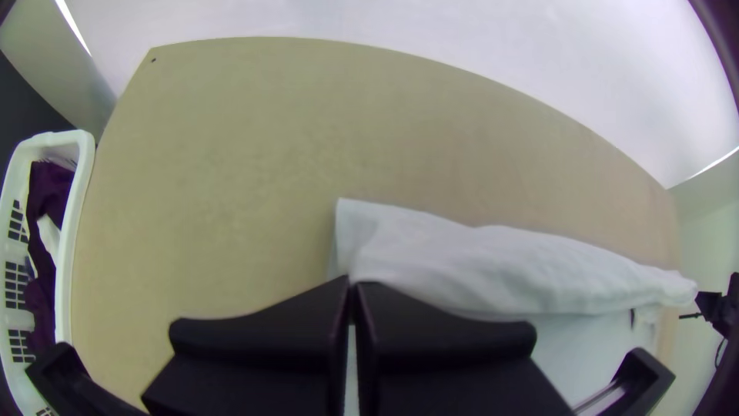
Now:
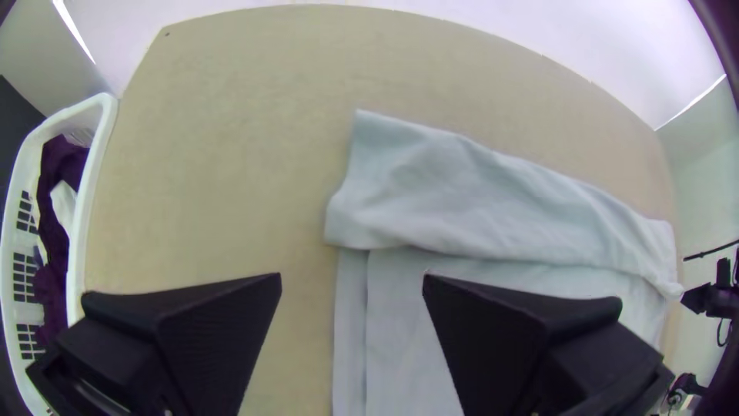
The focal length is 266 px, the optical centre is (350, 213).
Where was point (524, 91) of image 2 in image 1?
[560, 183]
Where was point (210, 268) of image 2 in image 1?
hidden
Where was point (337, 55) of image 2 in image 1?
[346, 130]
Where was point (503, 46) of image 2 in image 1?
[544, 117]
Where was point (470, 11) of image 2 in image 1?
[511, 60]
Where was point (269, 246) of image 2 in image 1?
hidden
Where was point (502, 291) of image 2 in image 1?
on the gripper
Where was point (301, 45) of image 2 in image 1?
[302, 107]
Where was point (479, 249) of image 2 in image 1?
hidden
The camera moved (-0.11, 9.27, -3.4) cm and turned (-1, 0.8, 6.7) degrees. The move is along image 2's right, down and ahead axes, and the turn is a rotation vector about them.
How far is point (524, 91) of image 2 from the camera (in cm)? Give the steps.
Match in image 1: (560, 183)
Lens distortion: too large to triangulate
Estimated depth ≈ 25.8 cm
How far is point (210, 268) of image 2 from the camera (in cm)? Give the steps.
Match in image 1: hidden, so can't triangulate
Estimated depth ≈ 17.8 cm
